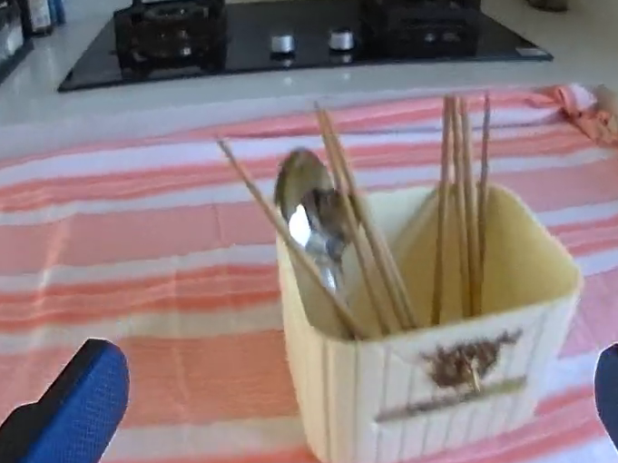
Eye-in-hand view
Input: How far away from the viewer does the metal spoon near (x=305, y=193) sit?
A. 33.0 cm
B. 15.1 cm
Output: A
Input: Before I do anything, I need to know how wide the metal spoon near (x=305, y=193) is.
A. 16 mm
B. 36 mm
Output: B
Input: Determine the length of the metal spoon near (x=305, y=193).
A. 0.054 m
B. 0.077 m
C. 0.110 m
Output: B
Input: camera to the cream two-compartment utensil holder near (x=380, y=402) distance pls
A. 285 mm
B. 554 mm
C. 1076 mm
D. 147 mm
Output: A
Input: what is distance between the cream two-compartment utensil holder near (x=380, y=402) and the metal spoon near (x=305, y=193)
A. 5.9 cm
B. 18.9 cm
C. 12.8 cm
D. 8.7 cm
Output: C
